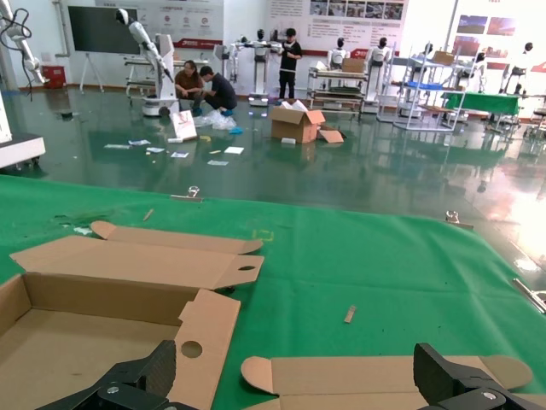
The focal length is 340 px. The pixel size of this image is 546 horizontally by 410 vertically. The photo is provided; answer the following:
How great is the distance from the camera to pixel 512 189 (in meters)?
3.106

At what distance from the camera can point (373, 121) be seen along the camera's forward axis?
5214mm

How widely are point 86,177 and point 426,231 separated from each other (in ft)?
9.498

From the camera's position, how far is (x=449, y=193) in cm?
293.2

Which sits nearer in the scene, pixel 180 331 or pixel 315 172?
pixel 180 331

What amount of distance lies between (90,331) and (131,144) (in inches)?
141.07

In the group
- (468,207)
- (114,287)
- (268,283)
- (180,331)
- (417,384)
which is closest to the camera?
(417,384)

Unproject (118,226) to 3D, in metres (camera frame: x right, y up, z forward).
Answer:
(-0.294, -0.037, 0.625)

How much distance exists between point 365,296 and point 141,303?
11.99 inches

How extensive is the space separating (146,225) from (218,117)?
410.8cm

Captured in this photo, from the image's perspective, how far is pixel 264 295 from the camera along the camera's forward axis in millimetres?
475

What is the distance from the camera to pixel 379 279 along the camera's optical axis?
0.519m

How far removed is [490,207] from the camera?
2.702 m

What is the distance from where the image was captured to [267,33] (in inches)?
214.09

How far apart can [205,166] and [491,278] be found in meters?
2.900

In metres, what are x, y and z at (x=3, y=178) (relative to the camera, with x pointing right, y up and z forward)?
(-0.638, 0.069, 0.778)

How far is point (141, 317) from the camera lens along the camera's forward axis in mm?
414

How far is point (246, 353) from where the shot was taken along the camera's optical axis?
0.379m

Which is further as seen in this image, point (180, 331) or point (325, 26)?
point (325, 26)

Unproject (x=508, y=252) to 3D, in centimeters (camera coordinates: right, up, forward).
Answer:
(147.5, -28.4, 208.4)

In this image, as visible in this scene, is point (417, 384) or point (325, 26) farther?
point (325, 26)

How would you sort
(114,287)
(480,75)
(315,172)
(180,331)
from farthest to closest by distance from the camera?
(480,75) → (315,172) → (114,287) → (180,331)

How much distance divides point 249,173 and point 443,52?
3392 mm
